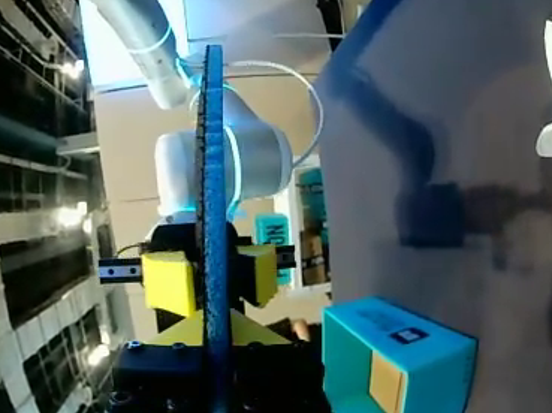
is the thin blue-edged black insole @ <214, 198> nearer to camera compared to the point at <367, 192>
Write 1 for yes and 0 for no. 1
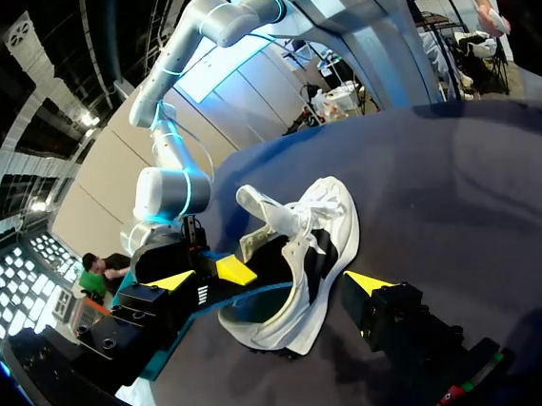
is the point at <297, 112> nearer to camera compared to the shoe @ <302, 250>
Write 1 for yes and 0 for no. 0
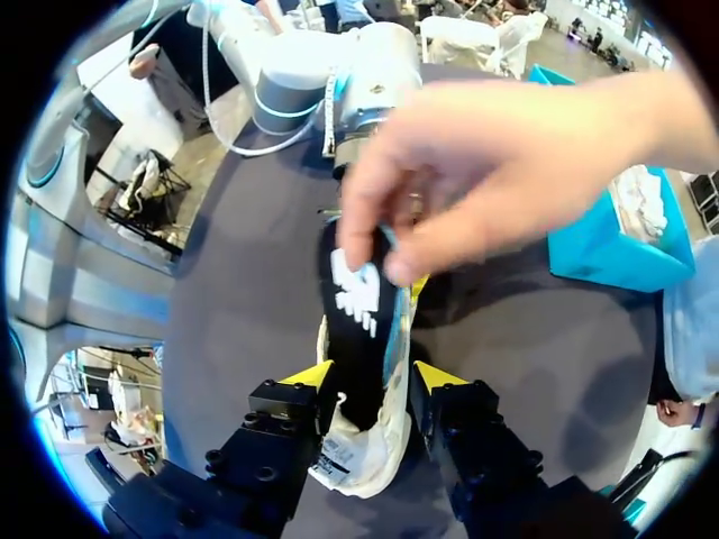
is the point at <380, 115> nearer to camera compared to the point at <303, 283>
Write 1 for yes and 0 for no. 1
